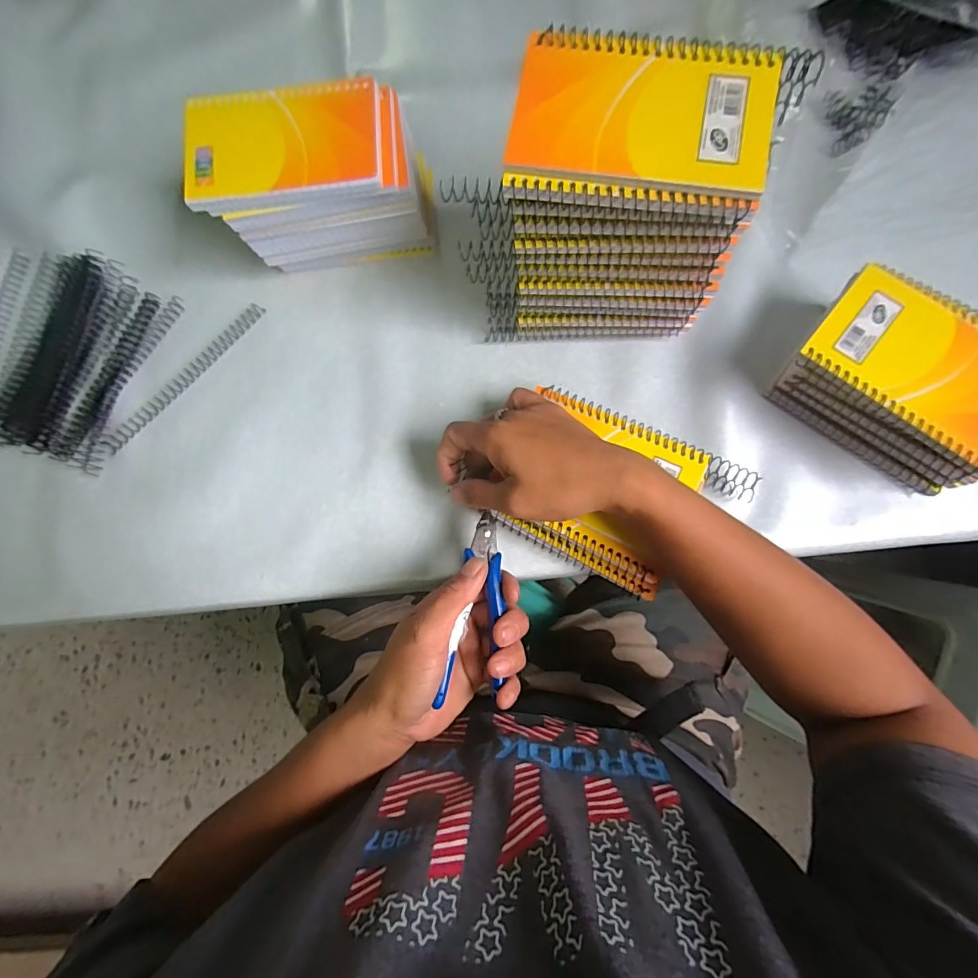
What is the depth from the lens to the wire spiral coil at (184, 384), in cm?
35.9
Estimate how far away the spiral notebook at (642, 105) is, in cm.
22.8
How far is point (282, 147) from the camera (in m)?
0.288
